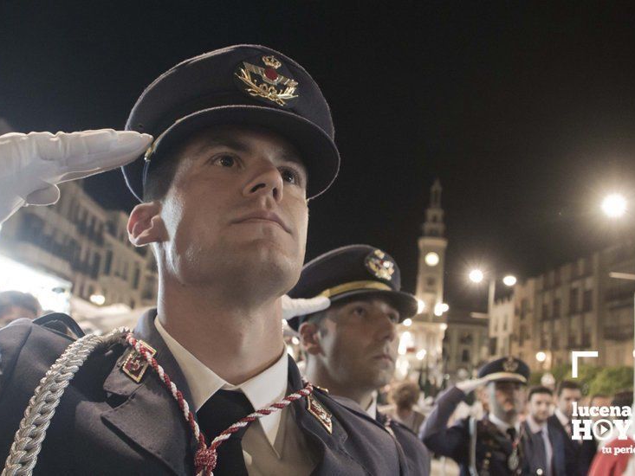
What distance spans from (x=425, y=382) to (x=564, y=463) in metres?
33.3

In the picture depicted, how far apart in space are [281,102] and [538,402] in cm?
832

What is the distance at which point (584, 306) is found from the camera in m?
60.3

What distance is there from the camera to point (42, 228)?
3599cm

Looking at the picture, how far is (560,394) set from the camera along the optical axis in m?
10.3

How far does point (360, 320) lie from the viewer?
437 centimetres

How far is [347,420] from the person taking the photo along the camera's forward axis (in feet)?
6.84

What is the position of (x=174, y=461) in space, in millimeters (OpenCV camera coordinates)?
(-337, 527, 1504)

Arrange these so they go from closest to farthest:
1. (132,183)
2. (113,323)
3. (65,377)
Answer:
(65,377)
(132,183)
(113,323)

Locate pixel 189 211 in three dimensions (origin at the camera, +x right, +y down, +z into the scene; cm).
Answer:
(-36, -7, 180)

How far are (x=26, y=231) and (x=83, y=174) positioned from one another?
35.7 m

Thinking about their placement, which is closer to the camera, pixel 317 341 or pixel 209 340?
pixel 209 340

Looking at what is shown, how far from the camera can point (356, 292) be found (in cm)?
436

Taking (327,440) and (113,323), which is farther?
(113,323)

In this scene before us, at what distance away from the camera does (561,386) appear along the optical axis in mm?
10341

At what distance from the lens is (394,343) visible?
4.37 m

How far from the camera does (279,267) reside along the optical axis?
69.0 inches

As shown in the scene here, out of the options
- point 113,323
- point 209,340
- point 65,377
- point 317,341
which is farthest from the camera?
point 113,323

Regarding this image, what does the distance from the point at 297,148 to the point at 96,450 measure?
3.55ft

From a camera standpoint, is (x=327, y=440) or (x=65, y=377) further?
(x=327, y=440)

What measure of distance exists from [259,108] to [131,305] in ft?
198

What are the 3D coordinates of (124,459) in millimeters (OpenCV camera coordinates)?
(-442, 508, 1457)

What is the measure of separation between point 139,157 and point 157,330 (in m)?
0.60
